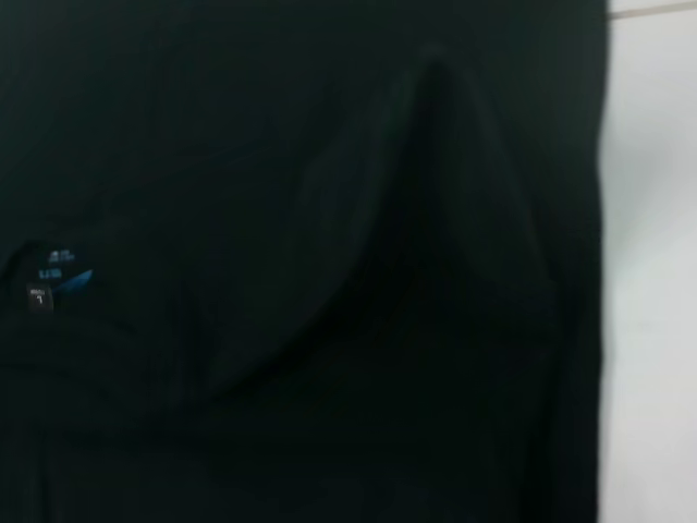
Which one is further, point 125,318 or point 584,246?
point 125,318

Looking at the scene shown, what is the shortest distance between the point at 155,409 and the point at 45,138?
222 mm

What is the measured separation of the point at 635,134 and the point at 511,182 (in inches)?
1.99

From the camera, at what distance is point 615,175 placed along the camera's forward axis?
0.259 meters

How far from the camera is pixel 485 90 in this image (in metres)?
0.301

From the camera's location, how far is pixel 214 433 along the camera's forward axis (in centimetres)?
27.6

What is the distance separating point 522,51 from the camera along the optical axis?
304 millimetres

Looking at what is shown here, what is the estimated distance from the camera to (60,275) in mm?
359

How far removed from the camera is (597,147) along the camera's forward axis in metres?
0.268

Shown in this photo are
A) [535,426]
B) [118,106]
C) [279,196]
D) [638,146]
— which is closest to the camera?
[535,426]

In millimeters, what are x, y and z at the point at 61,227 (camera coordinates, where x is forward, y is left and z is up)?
(377, 166, 21)

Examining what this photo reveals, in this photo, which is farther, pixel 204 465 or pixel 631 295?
pixel 204 465

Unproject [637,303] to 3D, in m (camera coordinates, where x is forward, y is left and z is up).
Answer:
(0.234, -0.099, -0.014)

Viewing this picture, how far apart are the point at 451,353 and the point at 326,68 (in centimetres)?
18.0

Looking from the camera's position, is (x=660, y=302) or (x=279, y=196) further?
(x=279, y=196)

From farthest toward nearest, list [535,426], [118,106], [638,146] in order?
[118,106], [638,146], [535,426]

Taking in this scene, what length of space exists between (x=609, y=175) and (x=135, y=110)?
0.278 meters

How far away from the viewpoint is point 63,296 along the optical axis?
35.0 cm

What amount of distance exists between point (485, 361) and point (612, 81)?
13.2 centimetres

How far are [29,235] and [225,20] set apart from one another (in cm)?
17.3

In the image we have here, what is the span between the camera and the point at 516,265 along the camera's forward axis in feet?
0.841

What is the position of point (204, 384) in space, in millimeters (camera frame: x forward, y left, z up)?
(290, 66, -53)

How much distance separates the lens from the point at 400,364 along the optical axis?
10.13 inches
